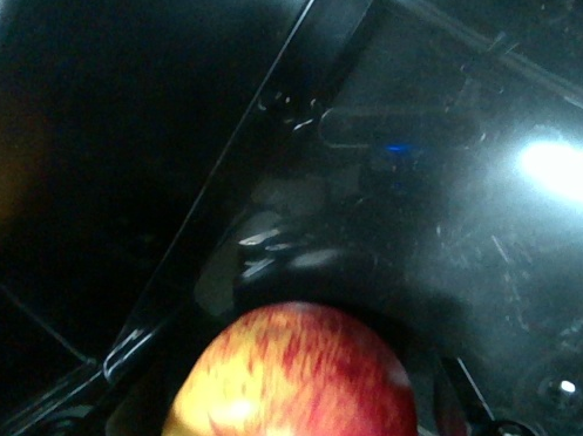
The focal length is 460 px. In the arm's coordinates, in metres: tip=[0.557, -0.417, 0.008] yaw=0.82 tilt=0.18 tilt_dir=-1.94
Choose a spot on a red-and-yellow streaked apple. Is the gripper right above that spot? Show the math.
Red-and-yellow streaked apple: at (290, 403)
Where the gripper would land: (306, 366)
Gap right in the picture ≈ 0.010 m (as if seen from straight overhead; perspective puts the point's pixel left of the landing spot)
Gap up in the picture ≈ 0.024 m (as if seen from straight overhead; perspective puts the point's pixel below the landing spot)
Picture right, in the arm's axes = (cos(yaw), sin(yaw)) = (cos(0.82), sin(0.82)) = (0.682, 0.731)
Picture up, in the arm's axes = (-sin(yaw), cos(yaw)) = (-0.731, 0.682)
Move = gap right × picture right + gap up × picture up = 0.010 × (0.682, 0.731) + 0.024 × (-0.731, 0.682) = (-0.011, 0.024) m
Goal = tip + move = (0.557, -0.417) + (-0.011, 0.024) = (0.546, -0.393) m
Distance to move = √((-0.011)² + 0.024²) = 0.026 m
Lined up (within 0.02 m)? 0.026 ≥ 0.02, so no
